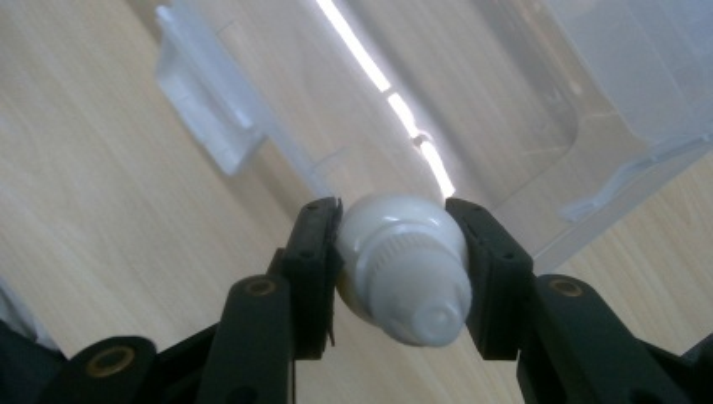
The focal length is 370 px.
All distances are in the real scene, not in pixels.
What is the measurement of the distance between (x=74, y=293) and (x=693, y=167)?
45.9 centimetres

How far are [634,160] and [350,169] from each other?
21.3cm

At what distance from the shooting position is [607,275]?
0.274 metres

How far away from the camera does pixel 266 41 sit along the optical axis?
0.252 m

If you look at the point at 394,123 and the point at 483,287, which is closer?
the point at 483,287

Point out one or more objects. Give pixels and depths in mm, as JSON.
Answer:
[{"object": "open box", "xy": [505, 108], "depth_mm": 264}, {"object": "white bottle", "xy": [406, 266], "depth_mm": 70}]

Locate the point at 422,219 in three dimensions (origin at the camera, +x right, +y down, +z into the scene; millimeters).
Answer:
(16, 4, 85)

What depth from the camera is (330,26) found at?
0.833 feet

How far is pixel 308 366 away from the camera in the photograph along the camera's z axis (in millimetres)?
262

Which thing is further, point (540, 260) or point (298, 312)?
point (540, 260)

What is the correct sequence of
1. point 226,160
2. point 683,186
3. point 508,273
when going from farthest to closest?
point 683,186 > point 226,160 > point 508,273

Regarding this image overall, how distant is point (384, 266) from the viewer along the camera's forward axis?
7.2cm

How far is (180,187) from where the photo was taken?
252 millimetres

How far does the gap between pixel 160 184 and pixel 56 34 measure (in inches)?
4.74

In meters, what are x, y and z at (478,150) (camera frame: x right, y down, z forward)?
(0.088, -0.037, 0.264)

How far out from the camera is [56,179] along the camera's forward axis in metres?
0.247

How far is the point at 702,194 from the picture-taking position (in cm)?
27.6

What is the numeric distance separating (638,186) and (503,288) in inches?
10.64
